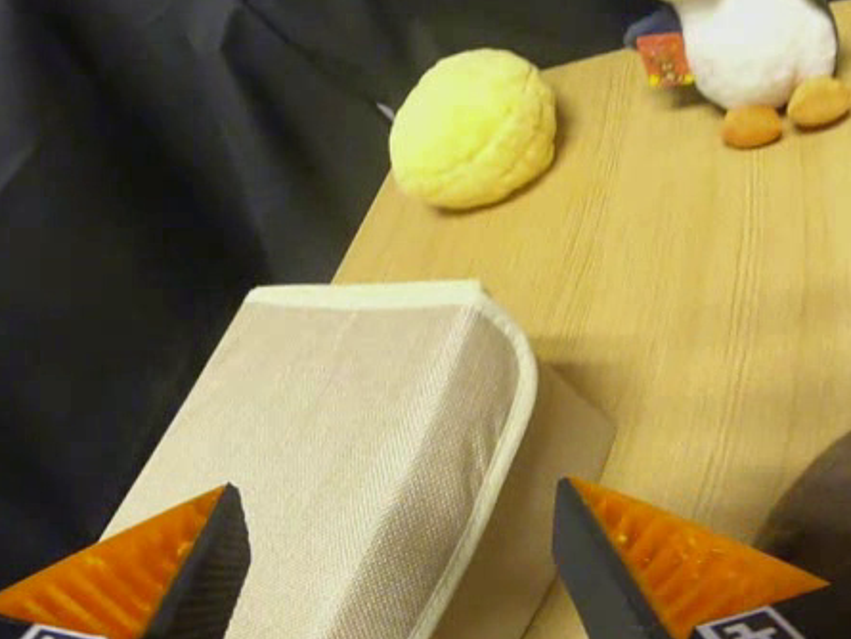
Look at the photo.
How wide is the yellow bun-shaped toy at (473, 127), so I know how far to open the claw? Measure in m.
0.154 metres
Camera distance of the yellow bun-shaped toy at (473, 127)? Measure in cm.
52.9 centimetres
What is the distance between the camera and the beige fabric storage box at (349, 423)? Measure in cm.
26.8 centimetres
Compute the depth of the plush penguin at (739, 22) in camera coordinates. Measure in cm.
38.6 centimetres
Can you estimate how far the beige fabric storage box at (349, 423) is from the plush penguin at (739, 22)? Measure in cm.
40.6 centimetres
